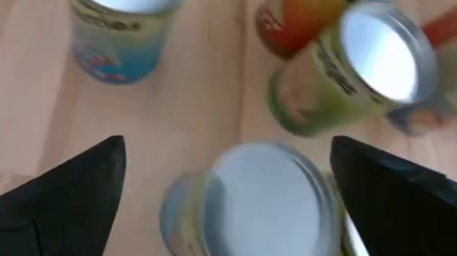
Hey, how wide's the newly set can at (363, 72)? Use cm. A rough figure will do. The real width of the newly set can at (363, 72) is roughly 6 cm.
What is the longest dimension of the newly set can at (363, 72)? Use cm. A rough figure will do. At full length, the newly set can at (363, 72) measures close to 11 cm.
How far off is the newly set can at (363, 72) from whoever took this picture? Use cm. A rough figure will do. The estimated depth of the newly set can at (363, 72) from the camera is 19 cm.
